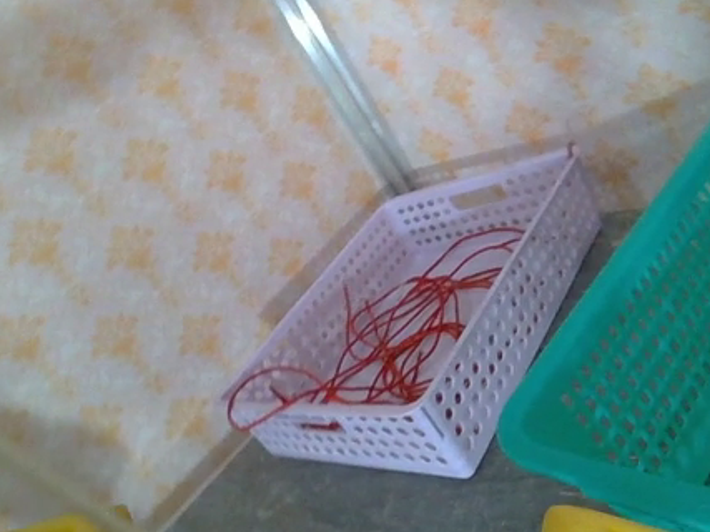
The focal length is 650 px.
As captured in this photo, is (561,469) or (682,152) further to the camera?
(682,152)

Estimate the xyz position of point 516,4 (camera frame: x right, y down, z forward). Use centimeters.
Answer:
(14.7, -23.9, 60.8)

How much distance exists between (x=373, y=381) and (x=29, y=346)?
0.34 metres

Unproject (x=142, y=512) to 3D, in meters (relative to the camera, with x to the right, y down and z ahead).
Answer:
(-0.232, 0.269, 0.688)

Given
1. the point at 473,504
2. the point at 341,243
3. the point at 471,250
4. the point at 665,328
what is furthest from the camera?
the point at 341,243

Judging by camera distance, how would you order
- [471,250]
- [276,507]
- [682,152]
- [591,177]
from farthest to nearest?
[471,250], [591,177], [682,152], [276,507]

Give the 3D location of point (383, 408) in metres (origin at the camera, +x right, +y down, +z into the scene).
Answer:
(0.019, 0.095, 0.432)

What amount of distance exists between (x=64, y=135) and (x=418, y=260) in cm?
40.8

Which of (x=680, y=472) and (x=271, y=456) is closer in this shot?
(x=680, y=472)

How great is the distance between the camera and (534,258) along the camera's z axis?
1.726ft

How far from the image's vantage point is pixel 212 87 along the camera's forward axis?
2.427 feet

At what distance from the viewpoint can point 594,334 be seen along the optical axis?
35.2 centimetres

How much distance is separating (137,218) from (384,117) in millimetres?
334

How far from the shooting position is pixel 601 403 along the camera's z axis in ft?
1.13

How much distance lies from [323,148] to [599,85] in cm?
34.1

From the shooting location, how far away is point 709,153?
16.85 inches

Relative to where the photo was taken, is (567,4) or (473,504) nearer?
(473,504)

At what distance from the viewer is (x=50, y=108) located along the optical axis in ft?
2.11

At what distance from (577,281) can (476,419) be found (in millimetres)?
189

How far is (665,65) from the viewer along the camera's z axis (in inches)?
21.69

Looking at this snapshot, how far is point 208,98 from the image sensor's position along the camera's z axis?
0.74 metres

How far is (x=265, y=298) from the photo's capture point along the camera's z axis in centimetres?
77.4
